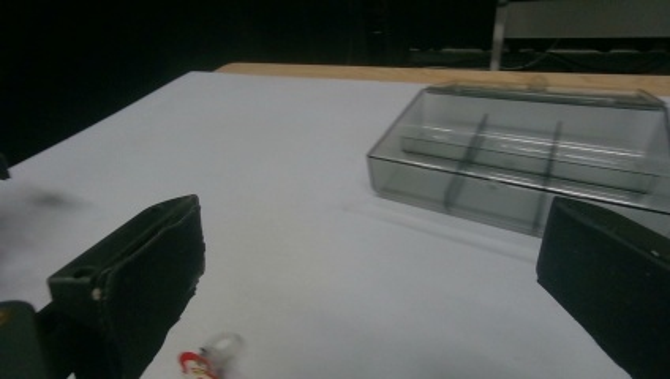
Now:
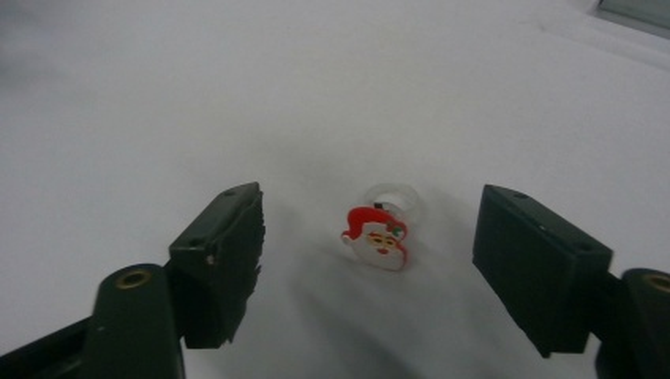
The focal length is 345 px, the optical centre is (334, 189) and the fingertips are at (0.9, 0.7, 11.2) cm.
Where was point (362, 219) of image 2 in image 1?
[184, 359]
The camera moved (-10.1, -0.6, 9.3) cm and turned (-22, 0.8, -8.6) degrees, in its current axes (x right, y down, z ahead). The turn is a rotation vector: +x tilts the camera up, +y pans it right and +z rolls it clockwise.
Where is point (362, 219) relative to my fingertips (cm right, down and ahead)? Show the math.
In image 1: (184, 359)
Lens distortion: small
Without the rotation = (184, 359) rotated by (22, -0.8, 8.6) degrees = (180, 194)
Disparity in x = 180 - 362 = -182 px
Pixels from centre = 180 - 334 = -154 px
Depth = (focal length × move right - pixels from centre × move ahead) / disparity = (345 × (-10.1) - (-154) × 9.3) / (-182) = (-3484.5 - (-1432.2)) / (-182) = -2052.3 / (-182) = 11.3 cm
Right of the camera = (x - centre x) × depth / focal length = (362 - 334) × 11.3 / 345 = 0.9 cm
Down from the camera = (y - centre y) × depth / focal length = (219 - 189) × 11.3 / 345 = 1.0 cm
Offset = (right, down, depth) - fingertips = (0.9, 1.0, 11.3) - (0.9, 0.7, 11.2) = (0.0, 0.3, 0.1) cm
Between the fingers? yes
